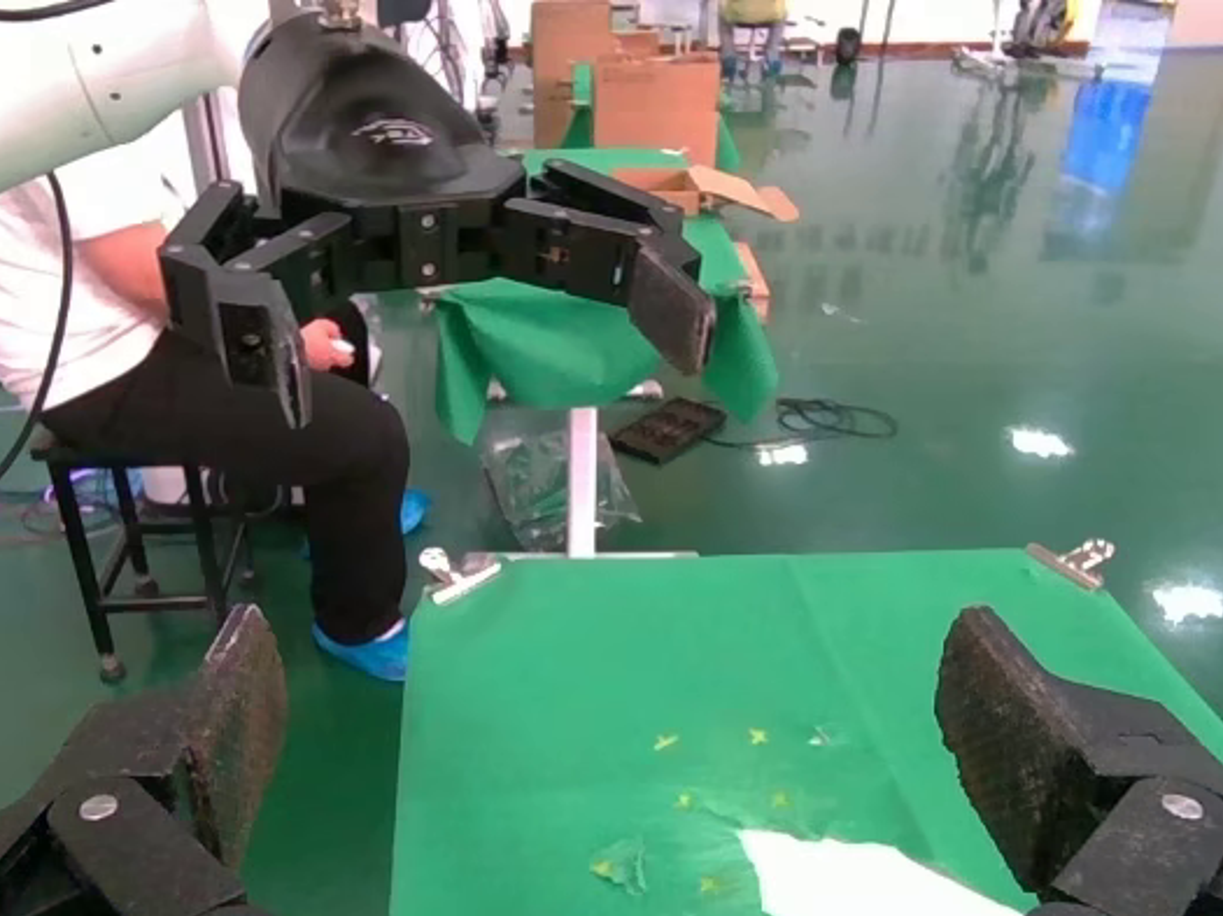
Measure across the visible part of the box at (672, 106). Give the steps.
Physical size: about 30.2 cm
Edges: (596, 105), (717, 108)
Size in the image = sqrt((717 - 596)^2 + (108 - 105)^2) = 121 px
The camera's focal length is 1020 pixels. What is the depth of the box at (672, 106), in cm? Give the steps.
Depth = focal length * physical size / size in the image = 1020 * 30.2 / 121 = 254.6 cm
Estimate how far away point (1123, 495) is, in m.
2.311
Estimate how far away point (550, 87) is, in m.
3.694
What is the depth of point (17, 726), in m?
1.649
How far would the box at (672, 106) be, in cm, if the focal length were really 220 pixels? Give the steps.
Depth = focal length * physical size / size in the image = 220 * 30.2 / 121 = 54.9 cm
